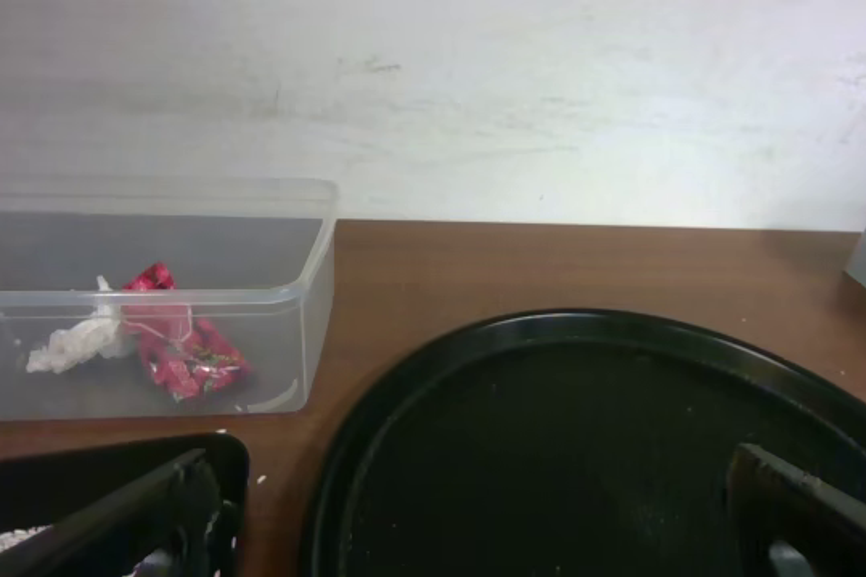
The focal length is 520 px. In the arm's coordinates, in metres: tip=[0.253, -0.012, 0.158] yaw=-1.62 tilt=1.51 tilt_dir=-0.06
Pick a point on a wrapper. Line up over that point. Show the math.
Wrapper: pixel (179, 347)
Where the gripper would land: below the picture
Gap right in the picture ≈ -0.161 m
Gap up in the picture ≈ 0.171 m
Picture right, in the arm's axes = (cos(yaw), sin(yaw)) = (cos(-1.62), sin(-1.62)) = (-0.049, -0.999)
Picture up, in the arm's axes = (-sin(yaw), cos(yaw)) = (0.999, -0.049)
Move = gap right × picture right + gap up × picture up = -0.161 × (-0.049, -0.999) + 0.171 × (0.999, -0.049) = (0.179, 0.152) m
Goal = tip + move = (0.253, -0.012) + (0.179, 0.152) = (0.432, 0.140) m
Length of the move = √(0.179² + 0.152²) = 0.235 m
Lined up to begin with (within 0.02 m)? 0.235 ≥ 0.02, so no
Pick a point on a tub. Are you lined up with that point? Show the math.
Tub: pixel (251, 275)
Where the gripper would land: below the picture
Gap right in the picture ≈ -0.191 m
Gap up in the picture ≈ 0.342 m
Picture right, in the arm's axes = (cos(yaw), sin(yaw)) = (cos(-1.62), sin(-1.62)) = (-0.049, -0.999)
Picture up, in the arm's axes = (-sin(yaw), cos(yaw)) = (0.999, -0.049)
Move = gap right × picture right + gap up × picture up = -0.191 × (-0.049, -0.999) + 0.342 × (0.999, -0.049) = (0.351, 0.174) m
Goal = tip + move = (0.253, -0.012) + (0.351, 0.174) = (0.604, 0.162) m
Length of the move = √(0.351² + 0.174²) = 0.392 m
Lined up (within 0.02 m)? 0.392 ≥ 0.02, so no
